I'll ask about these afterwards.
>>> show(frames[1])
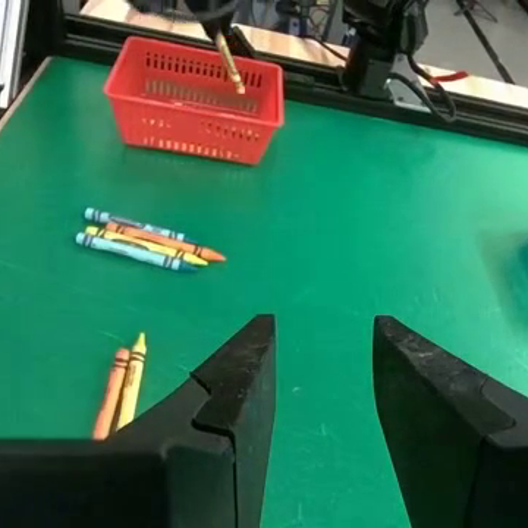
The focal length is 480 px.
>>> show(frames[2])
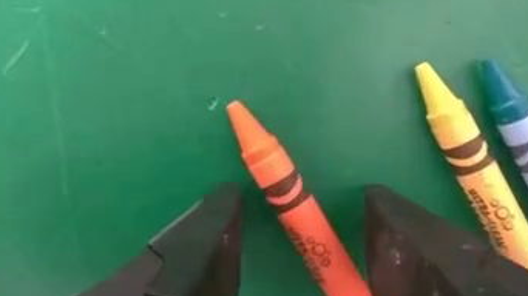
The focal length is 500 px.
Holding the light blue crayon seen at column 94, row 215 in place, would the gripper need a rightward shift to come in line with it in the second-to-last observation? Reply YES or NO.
NO
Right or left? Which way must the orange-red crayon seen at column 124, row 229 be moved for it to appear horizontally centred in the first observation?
right
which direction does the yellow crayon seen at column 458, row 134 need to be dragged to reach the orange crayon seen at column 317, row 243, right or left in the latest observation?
left
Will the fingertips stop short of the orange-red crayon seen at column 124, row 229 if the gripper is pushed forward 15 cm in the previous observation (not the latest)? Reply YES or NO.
YES
